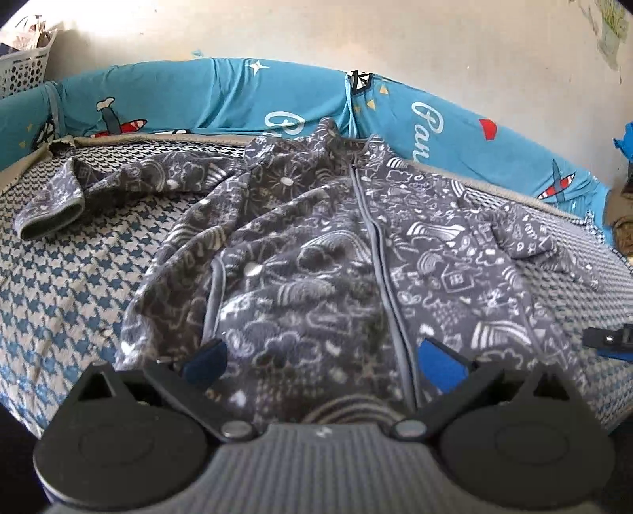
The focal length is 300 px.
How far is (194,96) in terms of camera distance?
0.459m

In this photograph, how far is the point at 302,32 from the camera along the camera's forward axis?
19.03 inches

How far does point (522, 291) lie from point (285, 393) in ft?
0.840

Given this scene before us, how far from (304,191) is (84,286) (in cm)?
27.7

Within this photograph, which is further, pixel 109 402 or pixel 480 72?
pixel 480 72

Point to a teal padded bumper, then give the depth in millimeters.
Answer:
(237, 95), 472 millimeters

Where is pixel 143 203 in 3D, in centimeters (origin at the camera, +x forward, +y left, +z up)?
(28.9, 20.8, 7.9)

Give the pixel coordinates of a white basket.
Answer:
(24,63)

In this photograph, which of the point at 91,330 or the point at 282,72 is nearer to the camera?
the point at 91,330

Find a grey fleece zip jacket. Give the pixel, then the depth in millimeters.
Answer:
(317, 245), 251 millimeters

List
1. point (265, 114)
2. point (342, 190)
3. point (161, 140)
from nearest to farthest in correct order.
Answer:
point (342, 190)
point (161, 140)
point (265, 114)

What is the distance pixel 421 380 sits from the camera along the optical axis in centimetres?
17.2

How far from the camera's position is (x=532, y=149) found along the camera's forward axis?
0.581 metres

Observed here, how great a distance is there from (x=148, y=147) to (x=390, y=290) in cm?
48.4

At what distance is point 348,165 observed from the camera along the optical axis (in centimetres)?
43.9

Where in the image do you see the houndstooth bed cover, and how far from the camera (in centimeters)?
[79, 277], 18.7 centimeters

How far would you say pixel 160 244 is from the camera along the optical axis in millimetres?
249

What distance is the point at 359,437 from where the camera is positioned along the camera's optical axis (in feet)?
0.183

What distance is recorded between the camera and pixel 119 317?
17.3 cm

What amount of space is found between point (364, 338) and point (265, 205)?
198 millimetres

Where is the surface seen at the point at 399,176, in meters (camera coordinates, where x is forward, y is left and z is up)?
(0.458, -0.126, 0.158)
